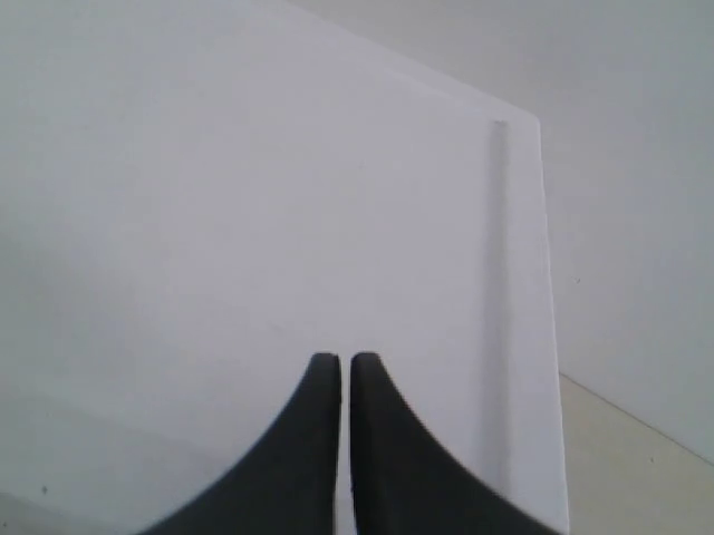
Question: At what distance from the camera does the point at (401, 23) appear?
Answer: In this image, the depth of the point at (401, 23) is roughly 0.362 meters.

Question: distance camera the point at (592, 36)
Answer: Relative to the camera, the point at (592, 36) sits at a depth of 0.328 meters.

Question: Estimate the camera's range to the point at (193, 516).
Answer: The point at (193, 516) sits 0.062 meters from the camera.

